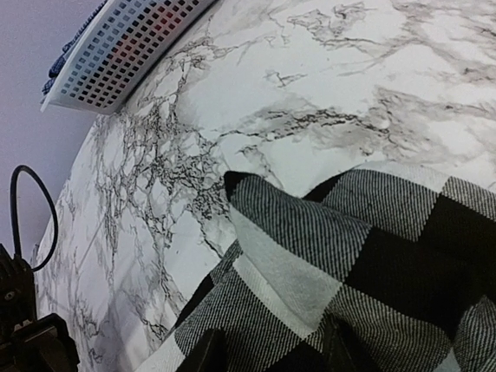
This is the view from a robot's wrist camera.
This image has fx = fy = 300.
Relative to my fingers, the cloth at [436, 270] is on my right.
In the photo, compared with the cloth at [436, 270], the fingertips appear lower.
